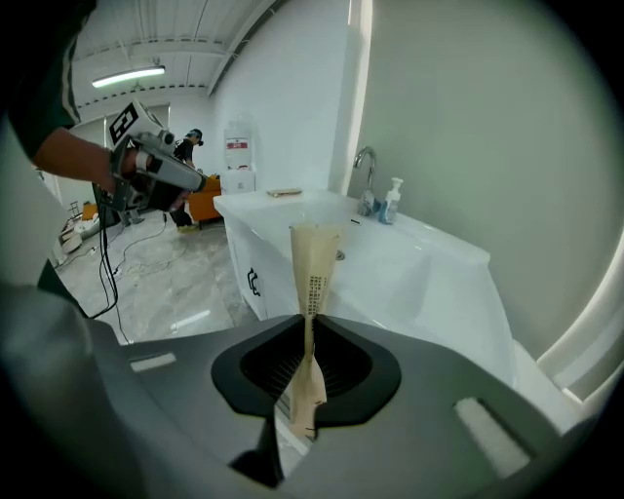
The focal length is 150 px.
Input: What's the distance to the spot at pixel (421, 252) from the camera position?
Output: 410 mm
Input: From the camera, how far is the thin beige paper packet at (315, 264)?
Output: 110 mm
Input: Length of the straight line joining the spot at pixel (421, 252) and the thin beige paper packet at (315, 264)?
Output: 458 mm
Input: Which one is farther, camera-wise: the spot at pixel (251, 153) or the spot at pixel (252, 244)?
Output: the spot at pixel (251, 153)
Input: Work out how far the spot at pixel (331, 299) is from the camera's viewpoint.
Output: 214 mm
Input: Pick the farther one: the spot at pixel (408, 313) or the spot at pixel (235, 131).
Output: the spot at pixel (235, 131)
